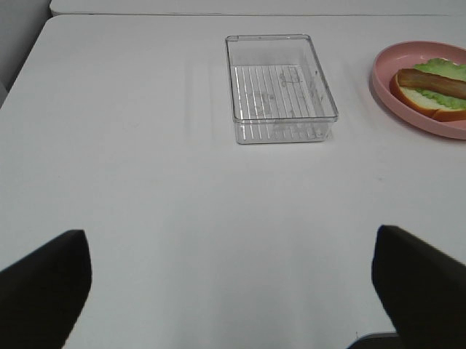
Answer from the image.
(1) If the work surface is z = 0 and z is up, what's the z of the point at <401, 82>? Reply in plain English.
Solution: Its height is 24 mm.
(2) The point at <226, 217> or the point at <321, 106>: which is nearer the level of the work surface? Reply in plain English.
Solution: The point at <226, 217> is lower.
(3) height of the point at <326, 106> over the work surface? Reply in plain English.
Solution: Its height is 32 mm.
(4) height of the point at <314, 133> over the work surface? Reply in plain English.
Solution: It's 18 mm up.
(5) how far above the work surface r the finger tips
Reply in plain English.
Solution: The tips are 242 mm up.
